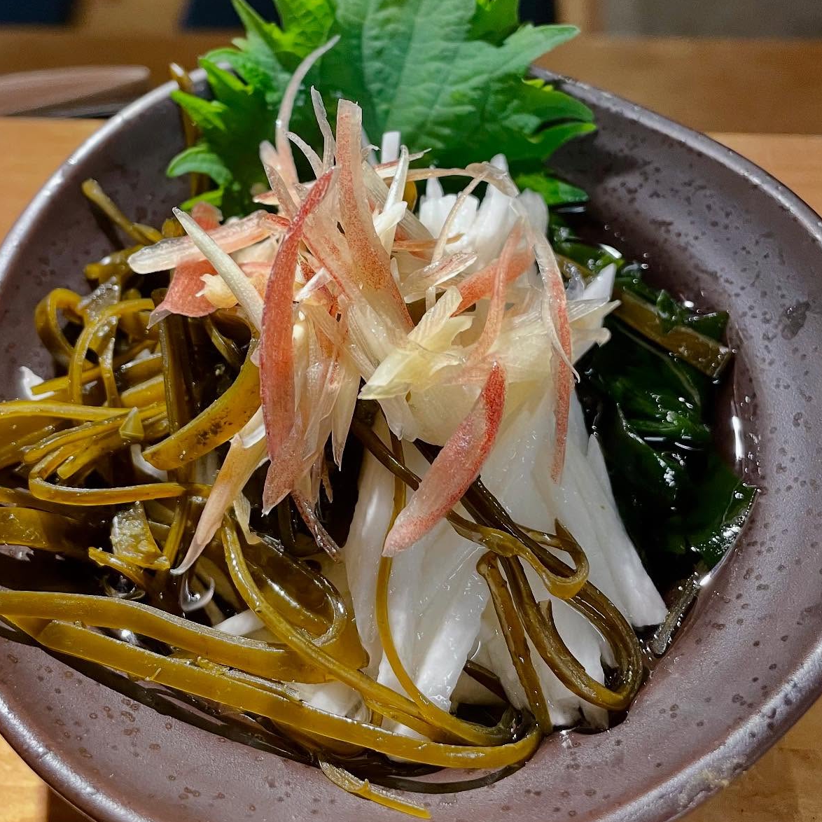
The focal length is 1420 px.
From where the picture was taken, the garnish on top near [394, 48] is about 25.0cm away.
